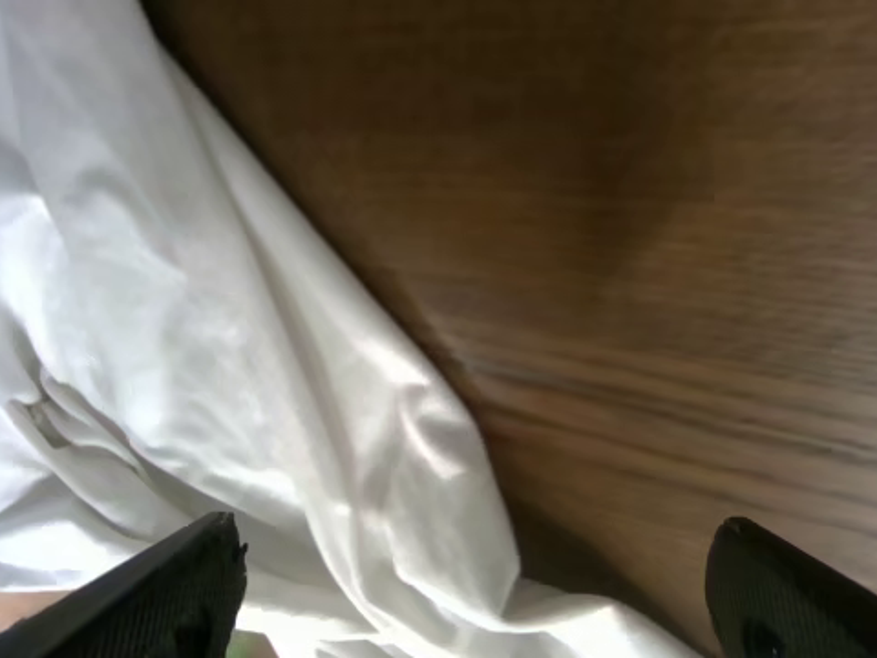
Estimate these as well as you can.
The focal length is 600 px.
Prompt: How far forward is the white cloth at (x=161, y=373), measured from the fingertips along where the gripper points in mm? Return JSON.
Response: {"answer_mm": 118}

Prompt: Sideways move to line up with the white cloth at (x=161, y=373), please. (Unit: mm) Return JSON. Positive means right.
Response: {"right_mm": -116}

